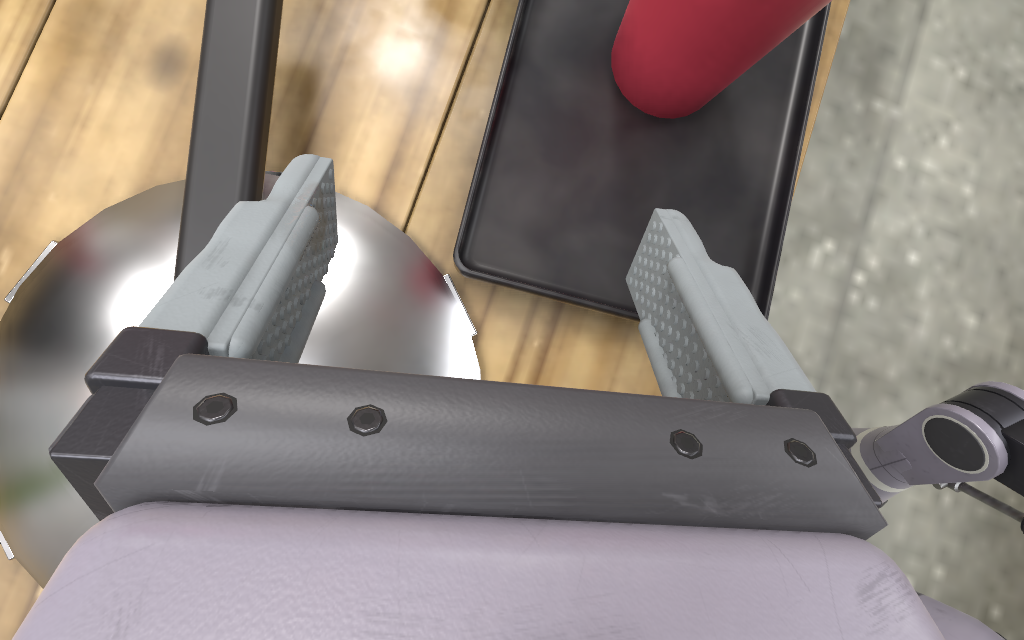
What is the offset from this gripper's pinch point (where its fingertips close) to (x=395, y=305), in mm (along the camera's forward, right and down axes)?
(86, -52, 23)

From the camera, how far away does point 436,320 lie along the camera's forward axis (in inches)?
9.66

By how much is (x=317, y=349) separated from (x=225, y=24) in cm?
14.2

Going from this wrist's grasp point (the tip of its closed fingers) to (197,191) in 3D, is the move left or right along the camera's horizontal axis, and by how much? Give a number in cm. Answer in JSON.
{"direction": "left", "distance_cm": 12.3}

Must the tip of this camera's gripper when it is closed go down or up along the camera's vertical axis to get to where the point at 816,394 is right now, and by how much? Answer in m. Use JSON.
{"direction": "down", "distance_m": 0.044}

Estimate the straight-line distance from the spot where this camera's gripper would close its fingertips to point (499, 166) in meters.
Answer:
0.119

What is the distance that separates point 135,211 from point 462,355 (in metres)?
0.173

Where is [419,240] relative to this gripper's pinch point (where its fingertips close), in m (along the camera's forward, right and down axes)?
(0.108, -0.044, -0.013)

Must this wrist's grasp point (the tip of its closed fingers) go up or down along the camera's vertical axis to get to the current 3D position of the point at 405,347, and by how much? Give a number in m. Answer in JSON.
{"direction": "down", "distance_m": 0.043}

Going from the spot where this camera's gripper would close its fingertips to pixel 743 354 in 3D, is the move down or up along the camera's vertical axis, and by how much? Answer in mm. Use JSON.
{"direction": "down", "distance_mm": 37}

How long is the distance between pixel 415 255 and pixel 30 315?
17.7cm

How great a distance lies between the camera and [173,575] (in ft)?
0.144

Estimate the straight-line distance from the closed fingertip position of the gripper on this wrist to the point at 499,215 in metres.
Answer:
0.108

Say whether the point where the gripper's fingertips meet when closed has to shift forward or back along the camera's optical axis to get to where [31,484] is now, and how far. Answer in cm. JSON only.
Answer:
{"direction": "forward", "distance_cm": 6.3}

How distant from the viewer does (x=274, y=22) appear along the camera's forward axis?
0.693ft

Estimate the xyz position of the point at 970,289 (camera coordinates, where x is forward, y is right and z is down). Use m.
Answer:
(1.171, 1.109, -0.074)

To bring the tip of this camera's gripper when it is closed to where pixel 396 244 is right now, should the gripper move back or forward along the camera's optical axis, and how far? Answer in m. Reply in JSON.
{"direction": "forward", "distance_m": 0.098}

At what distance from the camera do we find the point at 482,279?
9.72 inches

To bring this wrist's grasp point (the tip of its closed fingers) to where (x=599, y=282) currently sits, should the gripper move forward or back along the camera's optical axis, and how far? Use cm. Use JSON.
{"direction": "forward", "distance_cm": 10.8}

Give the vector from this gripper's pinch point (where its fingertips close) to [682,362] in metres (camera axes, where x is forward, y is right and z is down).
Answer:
(-0.030, 0.048, 0.040)
